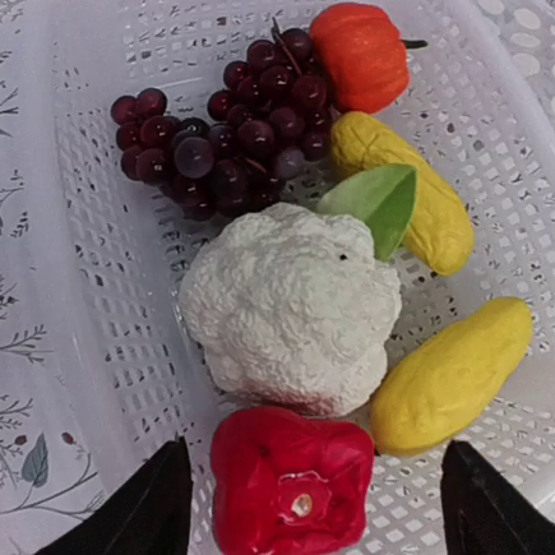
Going sideways, which direction moves the gripper away from the orange pumpkin: right or left? left
Is the red pepper farther from the gripper's fingertips than 4 centimeters, taking the shortest straight path? Reply YES or NO. YES
Is the orange pumpkin down or up from the red pepper, going by the image? up
Compared with the red pepper, is the orange pumpkin closer to the camera or farther from it? farther
